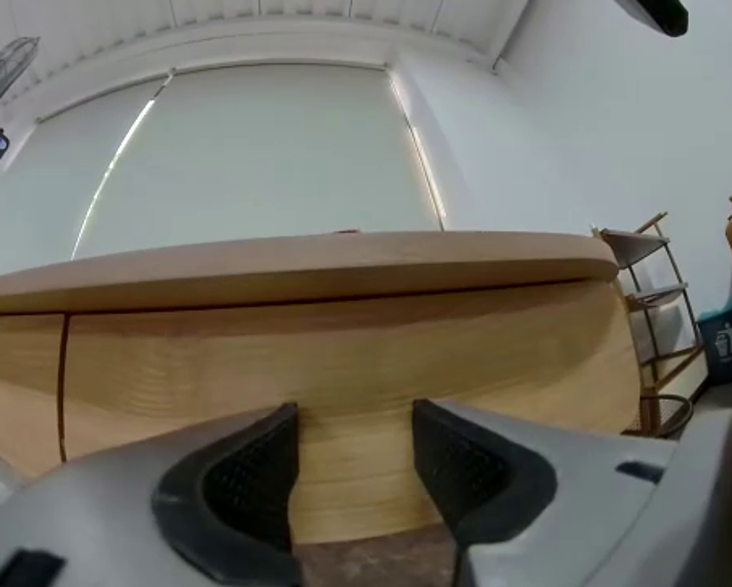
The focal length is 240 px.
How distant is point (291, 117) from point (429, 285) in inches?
60.76

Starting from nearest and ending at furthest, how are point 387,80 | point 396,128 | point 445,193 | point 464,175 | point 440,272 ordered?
point 440,272 → point 464,175 → point 445,193 → point 396,128 → point 387,80

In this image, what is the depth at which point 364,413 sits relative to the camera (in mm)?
112

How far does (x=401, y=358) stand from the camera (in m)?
0.109

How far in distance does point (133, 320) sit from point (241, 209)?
99.3cm

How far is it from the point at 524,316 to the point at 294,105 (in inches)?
66.04

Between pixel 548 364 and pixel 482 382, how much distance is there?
42 millimetres

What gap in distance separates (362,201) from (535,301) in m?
1.033

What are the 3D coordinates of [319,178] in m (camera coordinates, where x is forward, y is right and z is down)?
(1.063, -0.216, -0.536)

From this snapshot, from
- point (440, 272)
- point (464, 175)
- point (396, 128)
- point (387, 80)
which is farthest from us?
point (387, 80)

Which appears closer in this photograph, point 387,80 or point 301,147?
point 301,147

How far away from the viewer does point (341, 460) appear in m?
0.111

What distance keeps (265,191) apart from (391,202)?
1.888 ft

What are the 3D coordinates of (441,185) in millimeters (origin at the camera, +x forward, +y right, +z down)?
(1099, 370, -521)

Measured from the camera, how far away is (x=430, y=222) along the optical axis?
1099mm

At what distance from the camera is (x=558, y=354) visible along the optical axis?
119mm

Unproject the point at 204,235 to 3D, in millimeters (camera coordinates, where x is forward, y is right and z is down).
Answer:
(872, -659, -236)

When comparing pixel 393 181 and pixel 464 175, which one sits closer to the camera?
pixel 464 175

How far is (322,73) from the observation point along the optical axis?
1.418 metres

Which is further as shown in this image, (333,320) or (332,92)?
(332,92)

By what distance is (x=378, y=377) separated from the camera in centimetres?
10.7

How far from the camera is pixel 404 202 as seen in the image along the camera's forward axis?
1107 mm

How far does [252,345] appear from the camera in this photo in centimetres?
10.7
